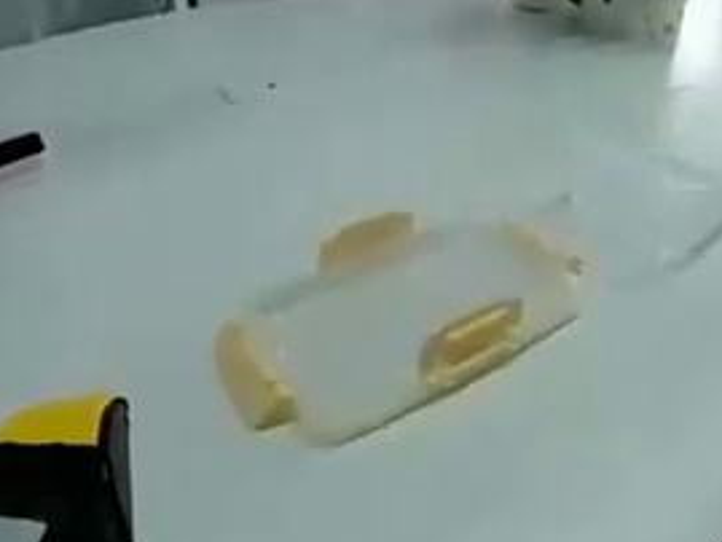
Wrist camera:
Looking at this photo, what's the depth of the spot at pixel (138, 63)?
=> 74.8 centimeters
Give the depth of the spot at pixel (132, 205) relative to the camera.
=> 41.5 centimeters
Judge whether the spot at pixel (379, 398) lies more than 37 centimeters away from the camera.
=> No
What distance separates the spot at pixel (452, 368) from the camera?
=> 25.7 centimeters
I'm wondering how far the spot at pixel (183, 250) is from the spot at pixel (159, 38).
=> 66.4 centimeters
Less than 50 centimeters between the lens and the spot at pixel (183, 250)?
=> Yes
